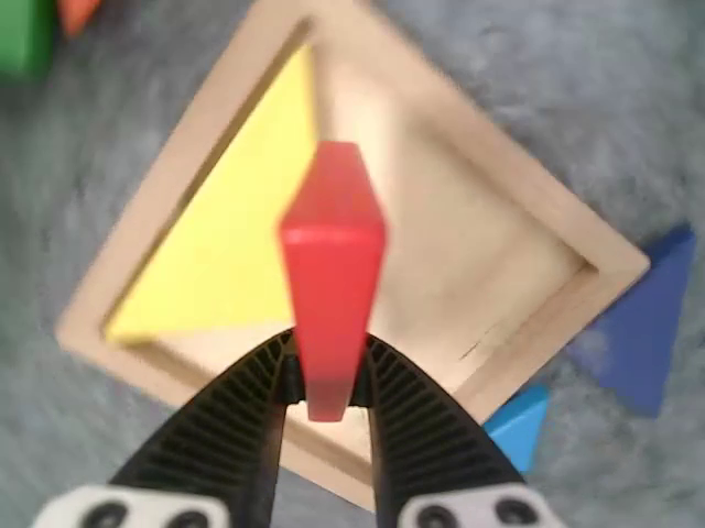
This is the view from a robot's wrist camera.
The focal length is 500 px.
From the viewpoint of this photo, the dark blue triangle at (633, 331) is 0.158 meters away.
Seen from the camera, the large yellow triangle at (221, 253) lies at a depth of 0.145 meters.
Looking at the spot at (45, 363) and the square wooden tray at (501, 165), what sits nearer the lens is the square wooden tray at (501, 165).
